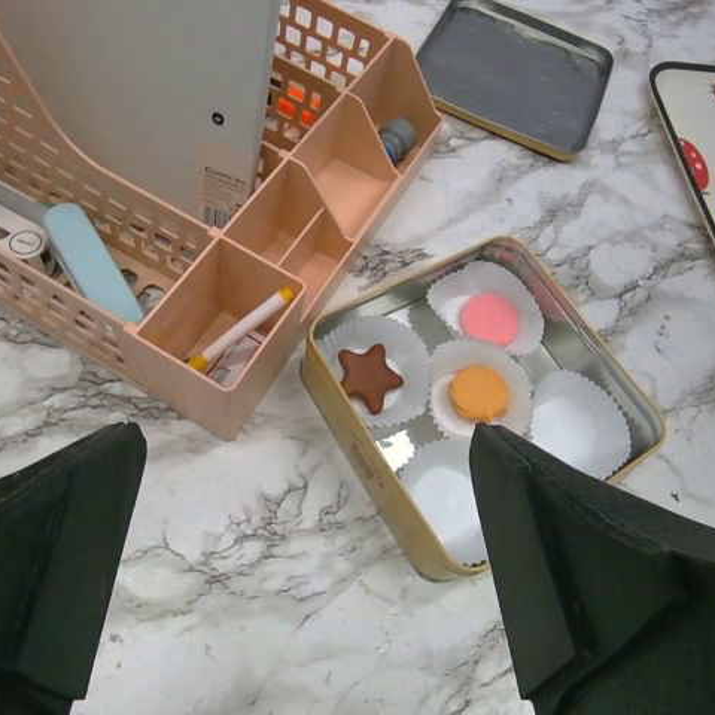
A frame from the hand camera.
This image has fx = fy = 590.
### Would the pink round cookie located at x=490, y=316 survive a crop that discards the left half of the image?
yes

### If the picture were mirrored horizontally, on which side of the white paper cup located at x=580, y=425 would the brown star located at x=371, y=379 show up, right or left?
right

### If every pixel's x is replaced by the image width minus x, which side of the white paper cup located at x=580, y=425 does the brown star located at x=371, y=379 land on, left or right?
right

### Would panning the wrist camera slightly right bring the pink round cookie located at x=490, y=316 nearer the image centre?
yes

